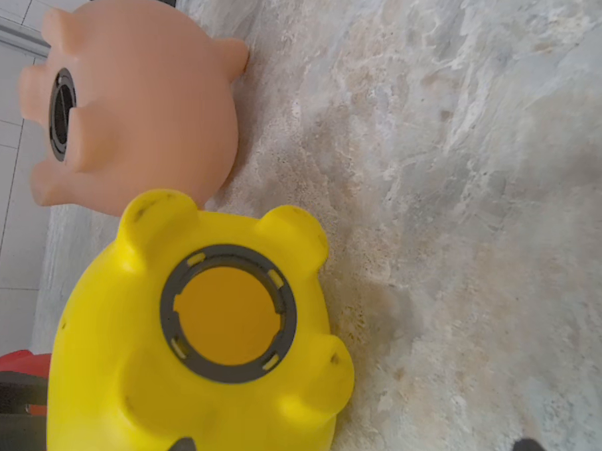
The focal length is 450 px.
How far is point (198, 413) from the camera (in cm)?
13.8
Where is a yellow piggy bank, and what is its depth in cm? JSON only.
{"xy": [197, 349], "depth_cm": 14.7}
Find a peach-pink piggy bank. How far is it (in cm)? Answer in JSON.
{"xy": [127, 95], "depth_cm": 21.5}
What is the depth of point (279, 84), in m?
0.265
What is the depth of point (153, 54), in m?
0.225
